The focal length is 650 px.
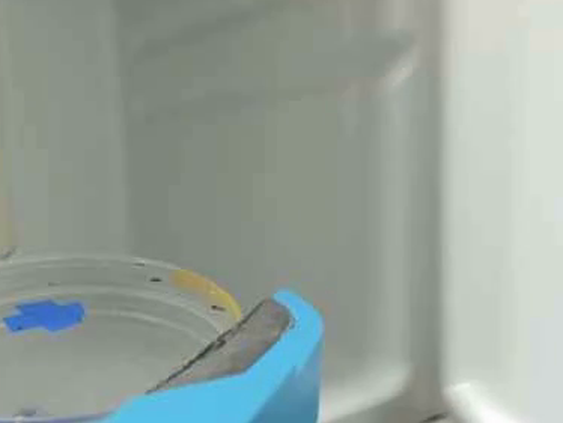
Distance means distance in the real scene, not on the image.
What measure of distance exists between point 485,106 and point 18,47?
0.340 meters

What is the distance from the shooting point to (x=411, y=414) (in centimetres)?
28.8

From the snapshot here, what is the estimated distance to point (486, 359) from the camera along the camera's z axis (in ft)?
0.748

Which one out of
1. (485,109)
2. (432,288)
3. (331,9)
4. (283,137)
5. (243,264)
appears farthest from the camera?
(243,264)

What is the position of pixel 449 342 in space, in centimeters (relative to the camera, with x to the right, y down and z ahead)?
(6.9, 5.4, 26.9)

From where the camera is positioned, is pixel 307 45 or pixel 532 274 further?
pixel 307 45

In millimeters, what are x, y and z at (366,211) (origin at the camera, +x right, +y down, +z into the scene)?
(39, 0, 298)

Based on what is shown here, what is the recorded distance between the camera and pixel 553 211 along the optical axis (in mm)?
175

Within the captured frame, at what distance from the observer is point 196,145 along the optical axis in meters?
0.416

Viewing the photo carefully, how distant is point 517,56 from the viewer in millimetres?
196

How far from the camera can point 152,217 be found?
0.466m

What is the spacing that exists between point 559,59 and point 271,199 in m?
0.205

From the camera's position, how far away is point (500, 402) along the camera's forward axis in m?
0.218

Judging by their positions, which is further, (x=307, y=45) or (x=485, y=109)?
(x=307, y=45)

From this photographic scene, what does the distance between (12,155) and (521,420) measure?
0.369 metres

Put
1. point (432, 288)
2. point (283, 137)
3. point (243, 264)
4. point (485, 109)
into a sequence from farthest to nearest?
1. point (243, 264)
2. point (283, 137)
3. point (432, 288)
4. point (485, 109)

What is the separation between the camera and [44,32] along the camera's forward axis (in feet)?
1.493

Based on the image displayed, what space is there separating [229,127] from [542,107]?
0.231 m

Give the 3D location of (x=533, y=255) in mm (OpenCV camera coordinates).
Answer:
(71, 13, 188)

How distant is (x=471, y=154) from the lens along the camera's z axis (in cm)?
23.6

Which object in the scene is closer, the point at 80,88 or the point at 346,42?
the point at 346,42

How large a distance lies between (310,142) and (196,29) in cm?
12.7

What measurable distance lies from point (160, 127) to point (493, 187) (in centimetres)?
28.0
